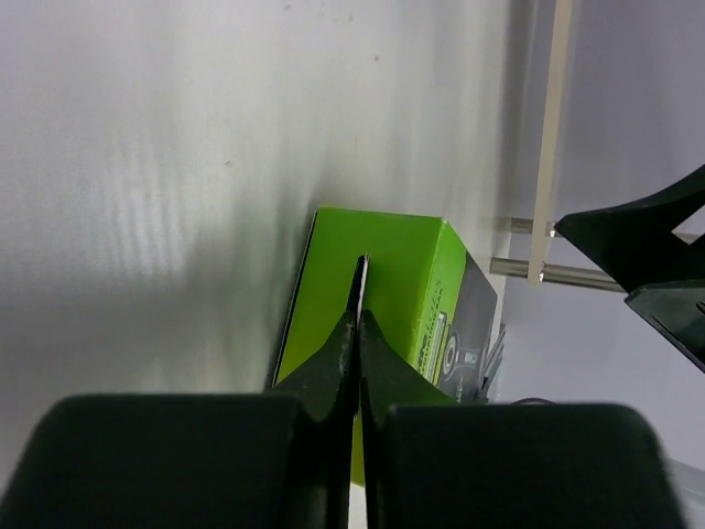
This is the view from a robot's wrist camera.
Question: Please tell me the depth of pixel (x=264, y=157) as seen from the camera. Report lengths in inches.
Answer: 5.9 inches or so.

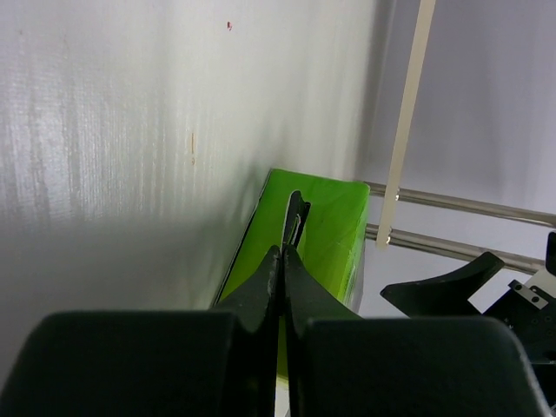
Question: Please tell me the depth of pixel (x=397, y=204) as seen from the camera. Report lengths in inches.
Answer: 28.5 inches or so.

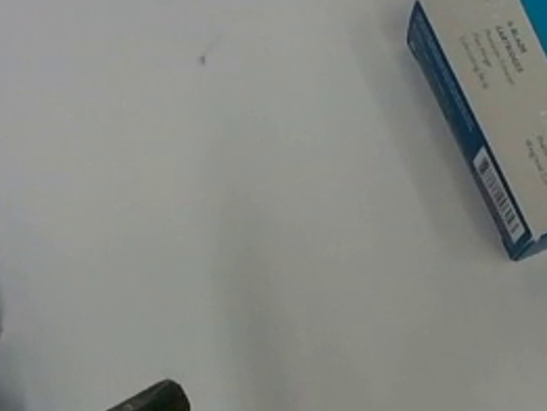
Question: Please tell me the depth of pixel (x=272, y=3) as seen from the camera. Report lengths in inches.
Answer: 14.9 inches or so.

